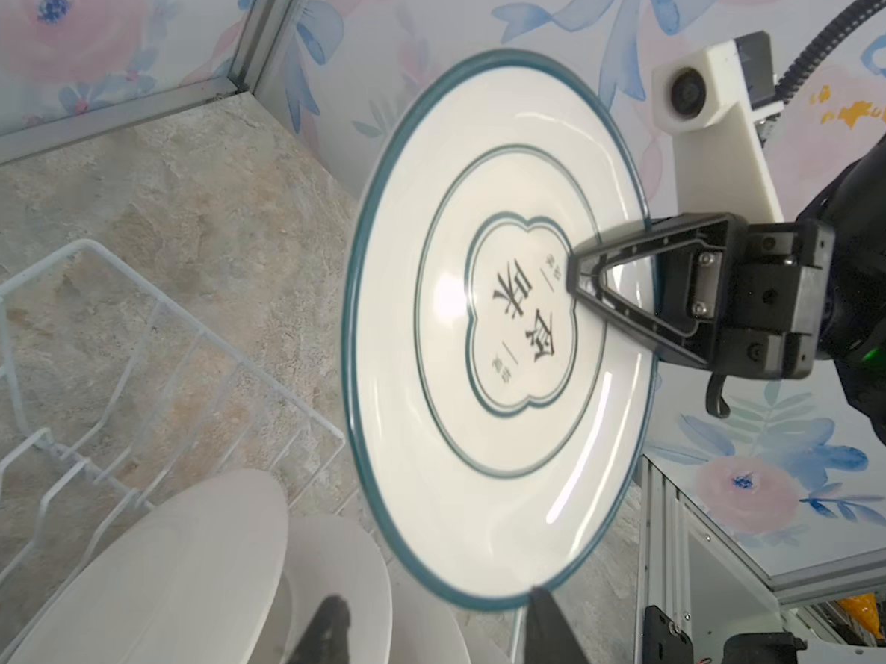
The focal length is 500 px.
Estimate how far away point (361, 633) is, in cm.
21.2
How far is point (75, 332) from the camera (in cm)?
35.4
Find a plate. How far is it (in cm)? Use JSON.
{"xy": [502, 388], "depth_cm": 18.1}
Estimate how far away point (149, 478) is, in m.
0.336
